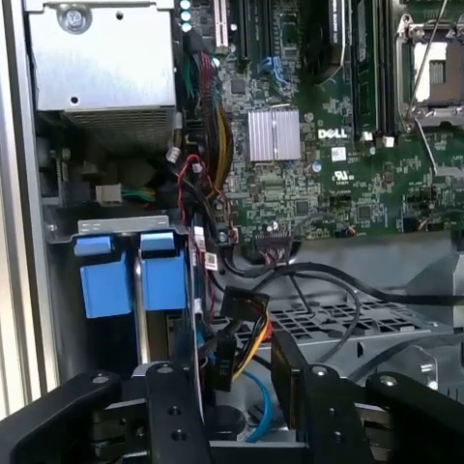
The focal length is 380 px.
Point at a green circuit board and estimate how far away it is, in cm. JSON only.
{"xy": [372, 184], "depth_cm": 34.5}
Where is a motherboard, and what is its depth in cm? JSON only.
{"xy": [359, 128], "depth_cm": 32.8}
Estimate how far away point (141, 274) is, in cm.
19.4
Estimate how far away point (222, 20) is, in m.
0.307
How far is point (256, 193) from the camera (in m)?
0.330
